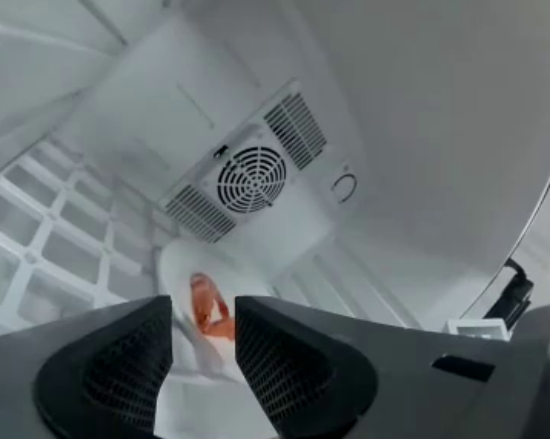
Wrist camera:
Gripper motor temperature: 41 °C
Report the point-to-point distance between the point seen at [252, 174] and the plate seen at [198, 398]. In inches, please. Roughly 12.7in
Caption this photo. Gripper reaching into a white compartment
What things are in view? A black two-fingered gripper, a reddish-orange item on a white dish, a white grid-like rack, and a white panel with a round fan grille and slotted vents.
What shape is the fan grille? Round, with concentric rings
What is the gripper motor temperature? The gripper motor temperature is 41 °C.
